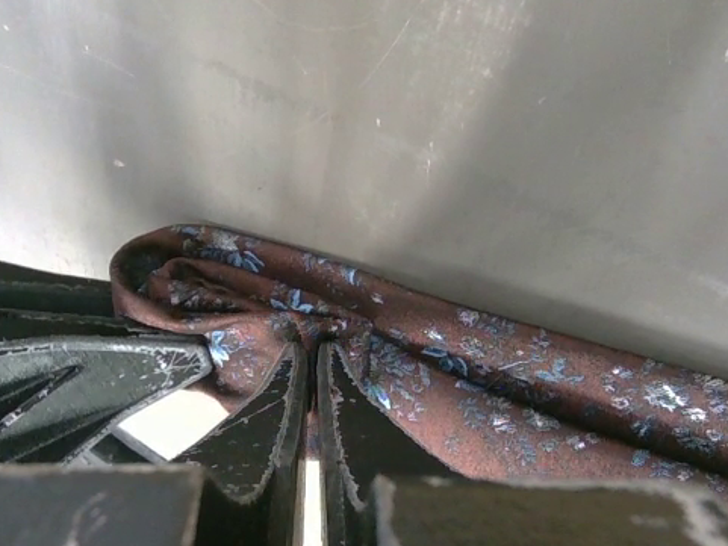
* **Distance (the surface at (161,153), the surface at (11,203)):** 94 millimeters.
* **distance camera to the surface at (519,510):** 33 millimeters.
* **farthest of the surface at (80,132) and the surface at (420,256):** The surface at (80,132).
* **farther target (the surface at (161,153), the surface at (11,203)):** The surface at (11,203).
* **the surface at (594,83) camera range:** 101 millimeters.
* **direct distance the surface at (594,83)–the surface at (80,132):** 144 millimeters.
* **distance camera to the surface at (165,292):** 155 millimeters.
